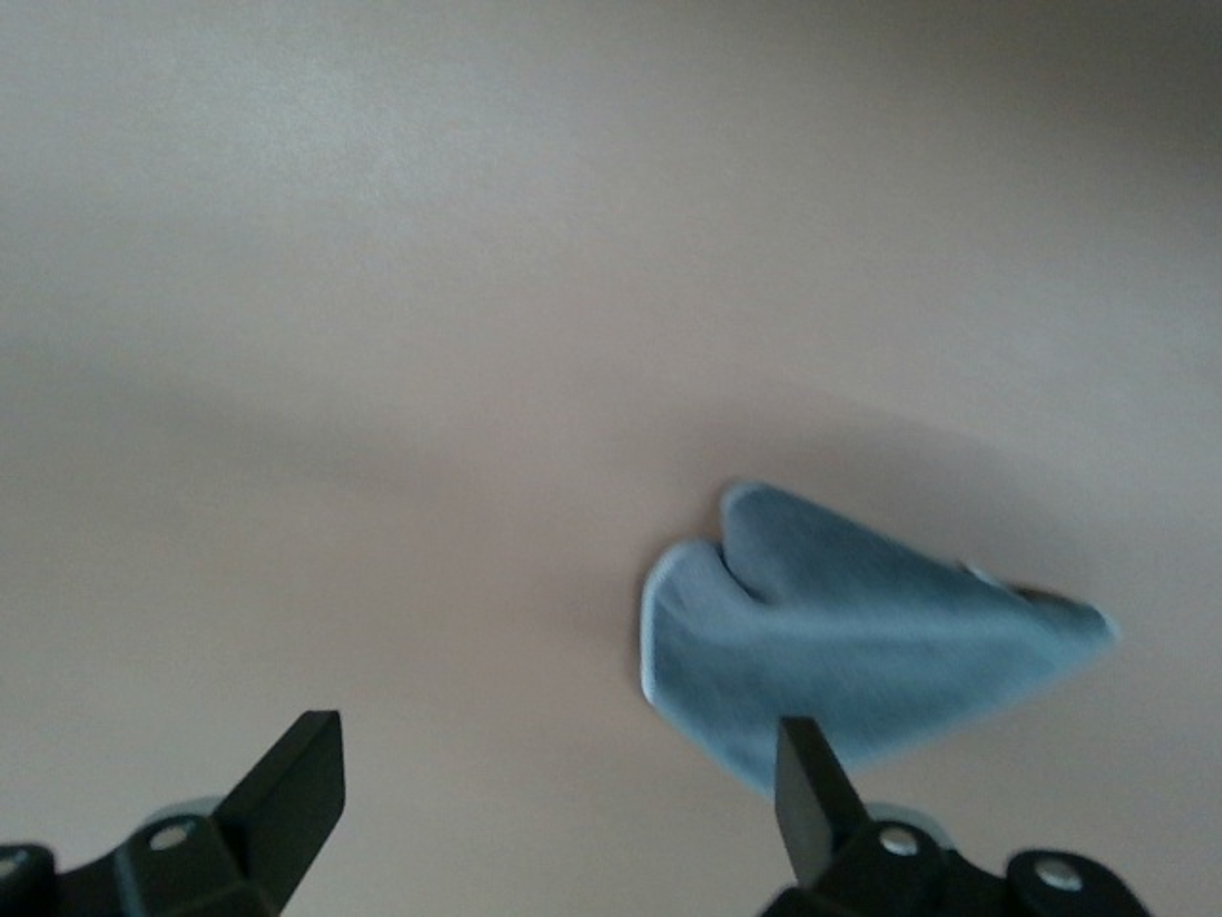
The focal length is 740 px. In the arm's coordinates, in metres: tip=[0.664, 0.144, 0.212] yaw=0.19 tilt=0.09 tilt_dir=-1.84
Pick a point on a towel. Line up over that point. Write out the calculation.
Towel: pixel (808, 616)
Where the gripper would land: (607, 496)
Error right in the picture ≈ 0.098 m
Error up in the picture ≈ -0.057 m
Picture right, in the arm's axes = (cos(yaw), sin(yaw)) = (cos(0.19), sin(0.19)) = (0.982, 0.189)
Picture up, in the arm's axes = (-sin(yaw), cos(yaw)) = (-0.189, 0.982)
Move = error right × picture right + error up × picture up = 0.098 × (0.982, 0.189) + (-0.057) × (-0.189, 0.982) = (0.107, -0.037) m
New position = tip + move = (0.664, 0.144) + (0.107, -0.037) = (0.771, 0.107) m
Distance to move = √(0.107² + (-0.037)²) = 0.113 m
Lined up to begin with (within 0.02 m)? 0.113 ≥ 0.02, so no
